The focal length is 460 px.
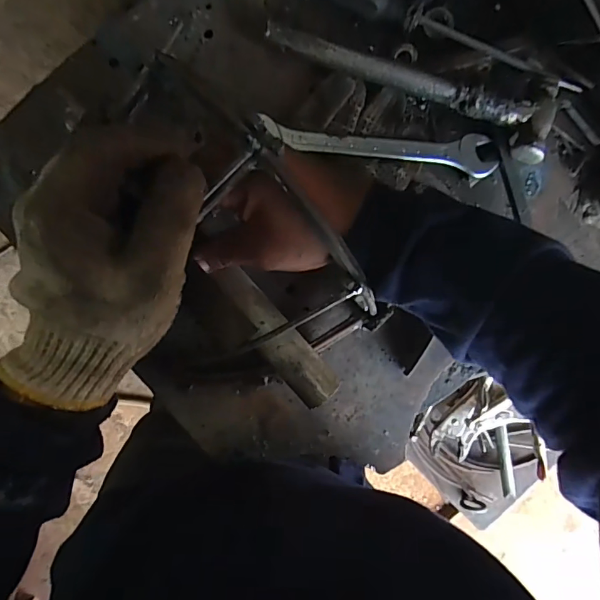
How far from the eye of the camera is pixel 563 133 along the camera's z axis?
1.328 feet

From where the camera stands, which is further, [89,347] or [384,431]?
[384,431]

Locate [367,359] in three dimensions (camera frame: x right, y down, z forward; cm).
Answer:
(5.7, 5.0, 38.1)

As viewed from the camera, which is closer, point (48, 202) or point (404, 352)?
point (48, 202)

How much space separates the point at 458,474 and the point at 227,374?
49.3 centimetres

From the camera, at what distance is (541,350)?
0.254 m

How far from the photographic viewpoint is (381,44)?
0.393 meters

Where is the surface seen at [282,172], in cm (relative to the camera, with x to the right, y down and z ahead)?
(-1.0, -7.0, 25.5)

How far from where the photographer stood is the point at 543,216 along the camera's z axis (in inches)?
15.72

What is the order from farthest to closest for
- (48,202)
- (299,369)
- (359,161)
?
(359,161) > (299,369) > (48,202)

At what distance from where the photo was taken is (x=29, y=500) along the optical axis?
0.730 feet

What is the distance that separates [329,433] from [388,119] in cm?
26.4

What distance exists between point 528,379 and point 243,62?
319mm

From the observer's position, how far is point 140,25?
37.4cm

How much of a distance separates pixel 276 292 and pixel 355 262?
0.110 m

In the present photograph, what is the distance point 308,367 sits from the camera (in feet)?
1.095

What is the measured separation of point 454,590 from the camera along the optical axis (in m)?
0.337

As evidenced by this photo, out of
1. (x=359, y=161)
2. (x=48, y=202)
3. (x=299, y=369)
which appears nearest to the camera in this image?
(x=48, y=202)

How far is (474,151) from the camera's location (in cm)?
38.2

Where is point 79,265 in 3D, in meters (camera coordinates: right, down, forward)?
(-0.101, -0.015, 0.211)

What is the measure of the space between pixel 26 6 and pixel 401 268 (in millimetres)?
1405

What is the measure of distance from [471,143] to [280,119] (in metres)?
0.159

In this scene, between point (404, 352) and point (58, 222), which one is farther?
point (404, 352)
